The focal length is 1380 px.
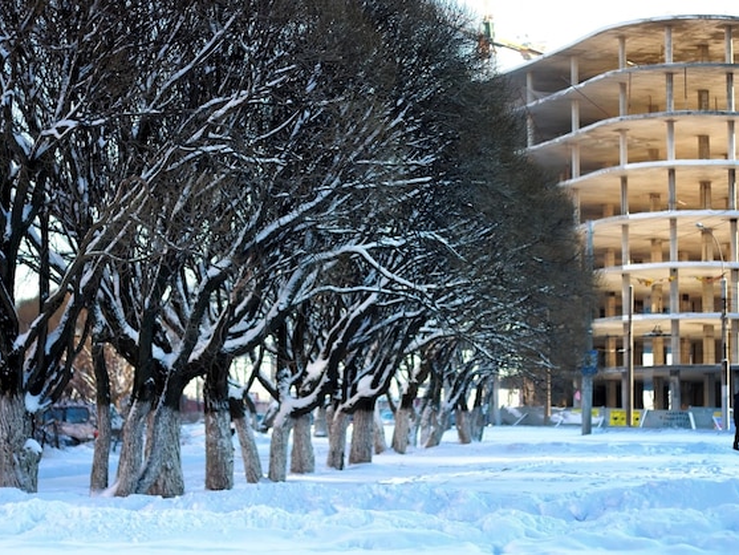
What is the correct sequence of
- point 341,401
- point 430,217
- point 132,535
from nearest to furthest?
point 132,535 → point 430,217 → point 341,401

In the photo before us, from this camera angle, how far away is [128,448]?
22.1 metres

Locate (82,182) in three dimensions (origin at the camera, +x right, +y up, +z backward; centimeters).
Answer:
(-434, 144, -2091)

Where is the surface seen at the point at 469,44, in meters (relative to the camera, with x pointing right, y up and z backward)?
(1.94, 4.53, -26.93)

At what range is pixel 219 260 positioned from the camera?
22476 millimetres

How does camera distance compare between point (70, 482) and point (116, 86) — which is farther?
point (70, 482)

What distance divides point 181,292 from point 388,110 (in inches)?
192

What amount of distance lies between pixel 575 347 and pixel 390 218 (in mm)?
33302

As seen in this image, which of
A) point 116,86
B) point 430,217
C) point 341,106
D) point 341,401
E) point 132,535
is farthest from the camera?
point 341,401

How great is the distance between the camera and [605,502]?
1623cm

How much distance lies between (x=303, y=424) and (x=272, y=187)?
10.1 meters

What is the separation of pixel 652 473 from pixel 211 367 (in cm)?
901

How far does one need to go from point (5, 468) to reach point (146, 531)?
7.33 meters

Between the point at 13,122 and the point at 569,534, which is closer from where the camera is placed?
the point at 569,534

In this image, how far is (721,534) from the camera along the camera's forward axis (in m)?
12.7

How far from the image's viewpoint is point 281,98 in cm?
1989

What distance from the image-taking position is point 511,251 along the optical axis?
30839mm

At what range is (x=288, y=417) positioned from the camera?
28.8 metres

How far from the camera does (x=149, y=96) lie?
19630 millimetres

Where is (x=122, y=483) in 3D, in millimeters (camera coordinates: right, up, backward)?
(-3905, -3265, -21862)

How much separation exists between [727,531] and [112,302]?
1197 centimetres

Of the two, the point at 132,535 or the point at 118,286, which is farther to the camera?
the point at 118,286

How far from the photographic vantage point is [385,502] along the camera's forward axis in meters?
17.1
